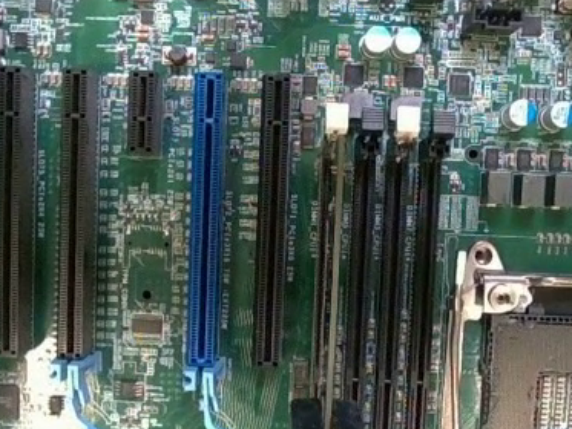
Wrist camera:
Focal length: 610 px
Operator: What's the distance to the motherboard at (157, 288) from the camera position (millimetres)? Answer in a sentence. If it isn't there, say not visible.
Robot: The motherboard at (157, 288) sits about 193 millimetres away.
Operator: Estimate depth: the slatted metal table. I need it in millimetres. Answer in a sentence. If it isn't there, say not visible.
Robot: not visible
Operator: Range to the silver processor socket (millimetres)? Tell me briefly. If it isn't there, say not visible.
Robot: Estimated at 192 millimetres.
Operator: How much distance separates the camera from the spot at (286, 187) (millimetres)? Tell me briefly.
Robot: Approximately 188 millimetres.
